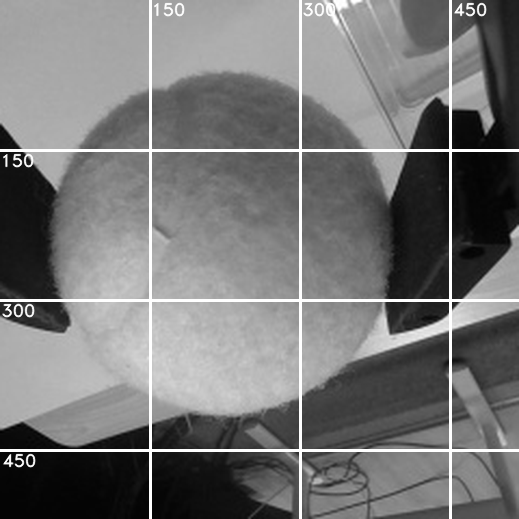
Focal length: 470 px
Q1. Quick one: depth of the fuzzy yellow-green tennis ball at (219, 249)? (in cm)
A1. 7.7 centimeters.

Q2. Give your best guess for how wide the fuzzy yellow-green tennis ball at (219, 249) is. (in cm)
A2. 6.7 centimeters.

